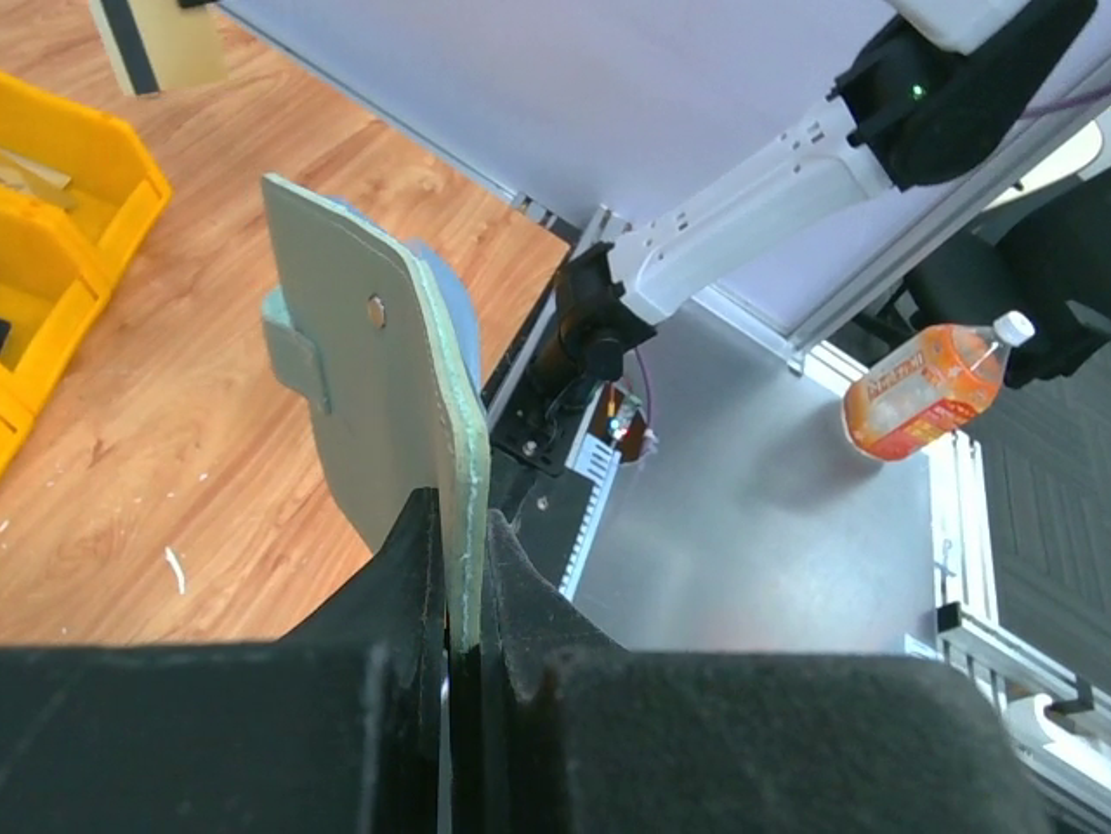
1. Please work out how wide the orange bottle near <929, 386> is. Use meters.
Approx. 0.100 meters
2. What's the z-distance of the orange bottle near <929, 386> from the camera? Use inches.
Approx. 30.1 inches
